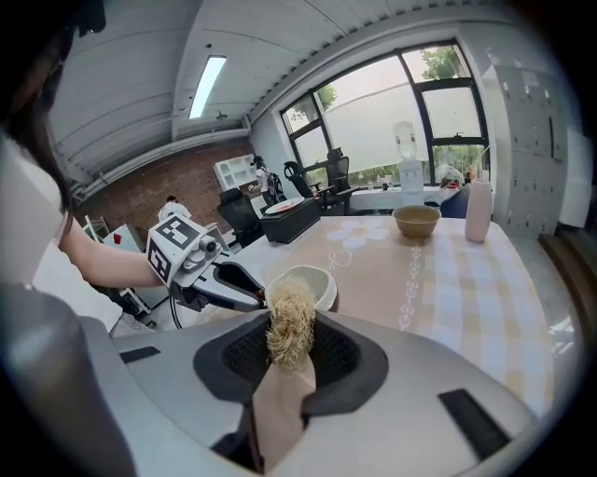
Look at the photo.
The camera's distance to the spot at column 194, row 186 comes out to 257.7 cm.
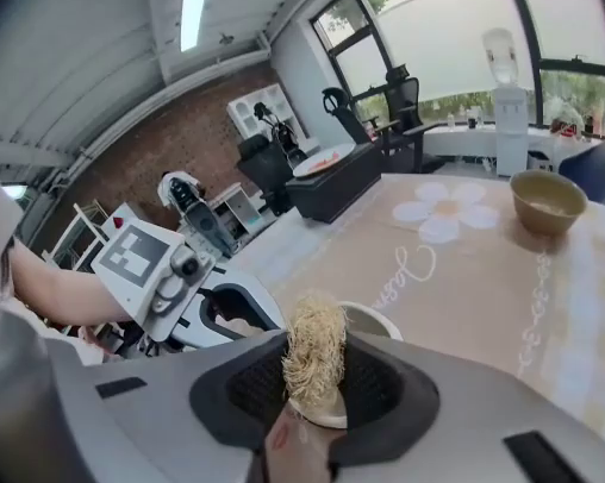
The camera's distance to the spot at column 405, row 176 comes out to 38.3 cm.
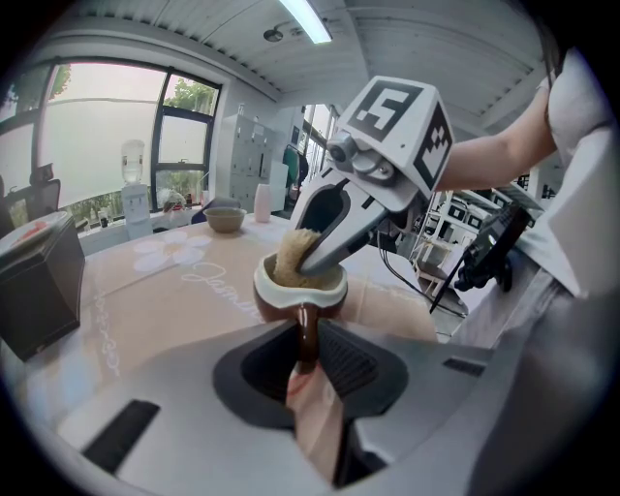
The camera's distance to the spot at column 251, row 232 comes out to 39.0 cm.
